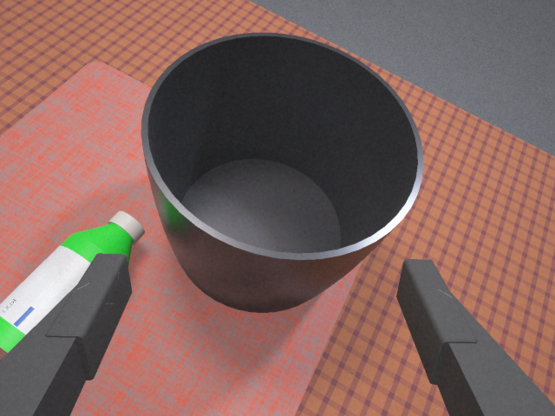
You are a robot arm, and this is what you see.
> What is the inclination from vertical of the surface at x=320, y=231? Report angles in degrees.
90 deg
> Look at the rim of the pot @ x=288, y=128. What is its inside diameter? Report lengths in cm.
19.2 cm
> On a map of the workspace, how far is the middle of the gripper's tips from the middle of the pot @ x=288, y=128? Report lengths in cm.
15.2 cm
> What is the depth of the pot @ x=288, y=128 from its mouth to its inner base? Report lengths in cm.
15.3 cm
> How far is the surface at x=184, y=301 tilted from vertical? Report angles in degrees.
90 deg
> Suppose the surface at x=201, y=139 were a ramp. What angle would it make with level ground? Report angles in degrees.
84 deg
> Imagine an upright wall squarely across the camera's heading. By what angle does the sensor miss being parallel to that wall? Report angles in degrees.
59 deg
